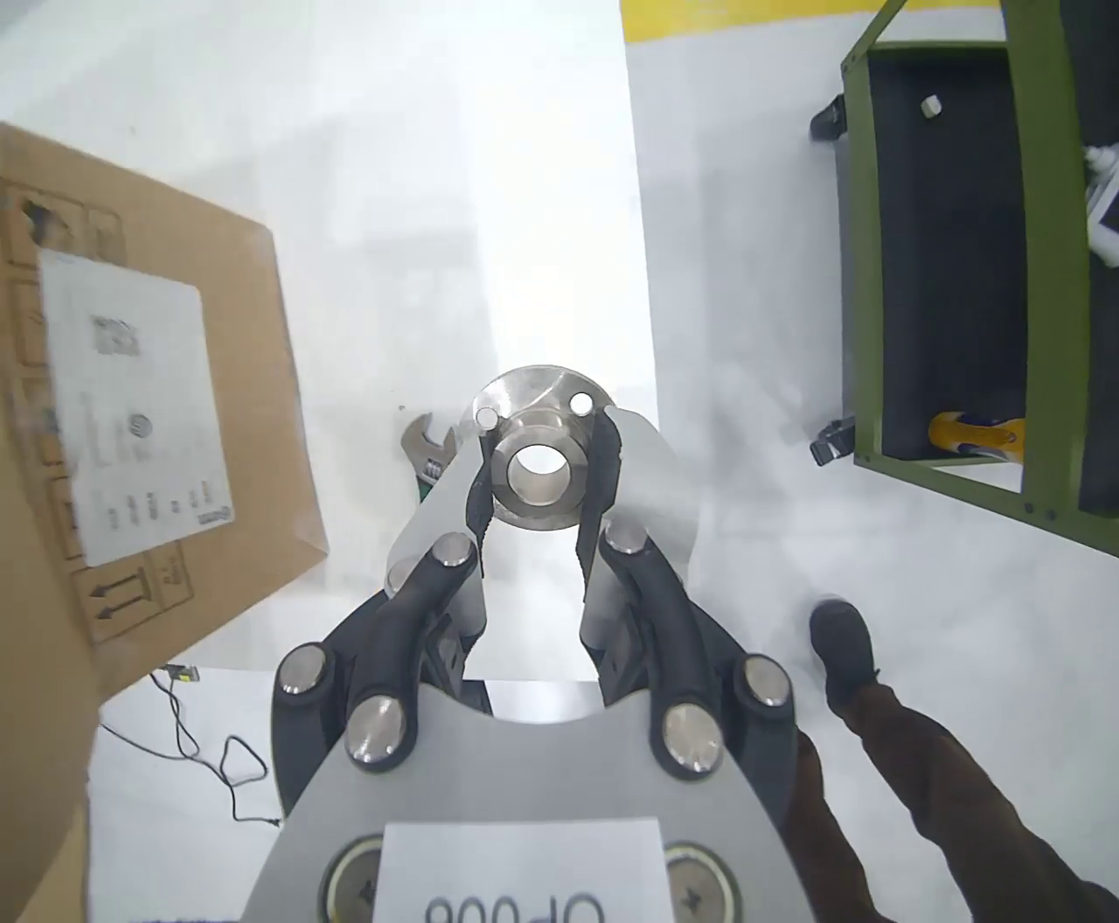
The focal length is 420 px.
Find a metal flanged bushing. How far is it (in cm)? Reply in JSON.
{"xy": [542, 405], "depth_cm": 12.9}
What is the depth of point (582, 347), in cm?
25.3
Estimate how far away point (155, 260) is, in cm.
20.0
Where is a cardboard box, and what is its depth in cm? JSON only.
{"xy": [83, 633], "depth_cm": 15.5}
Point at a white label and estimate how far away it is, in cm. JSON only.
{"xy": [126, 337], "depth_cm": 18.3}
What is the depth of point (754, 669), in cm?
6.8
